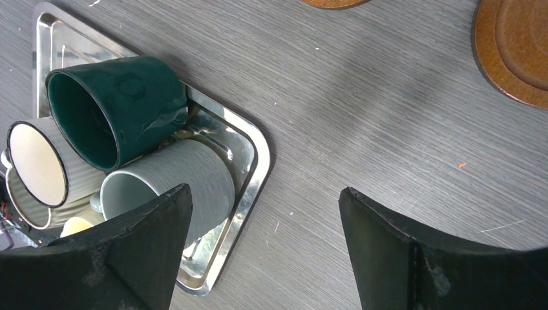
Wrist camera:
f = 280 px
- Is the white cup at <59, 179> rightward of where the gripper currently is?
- No
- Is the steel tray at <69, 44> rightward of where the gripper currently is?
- No
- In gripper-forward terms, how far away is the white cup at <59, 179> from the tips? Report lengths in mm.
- 68 millimeters
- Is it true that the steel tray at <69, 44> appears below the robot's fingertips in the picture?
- No
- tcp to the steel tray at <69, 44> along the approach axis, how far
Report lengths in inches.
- 9.5 inches
